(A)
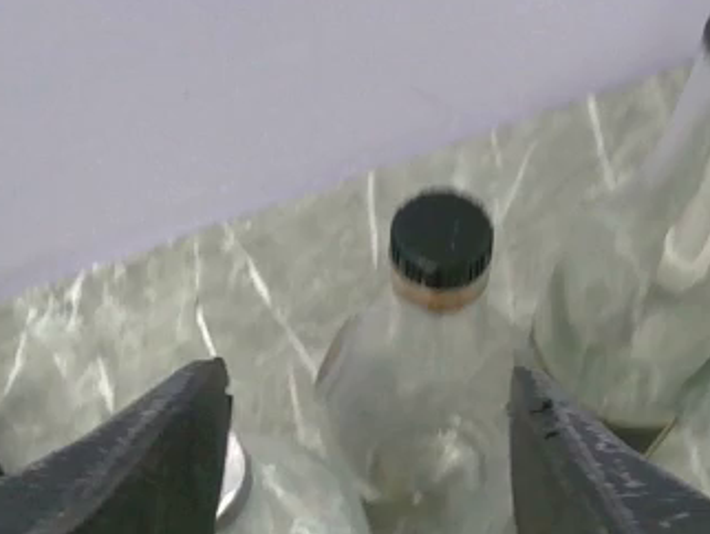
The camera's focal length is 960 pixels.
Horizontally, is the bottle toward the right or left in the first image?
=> Right
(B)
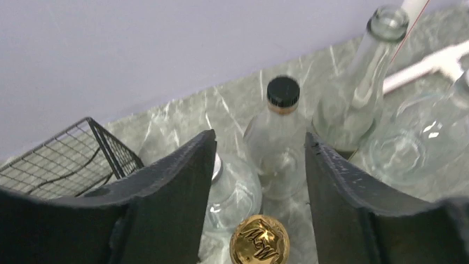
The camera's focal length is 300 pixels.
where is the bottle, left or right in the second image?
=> Right
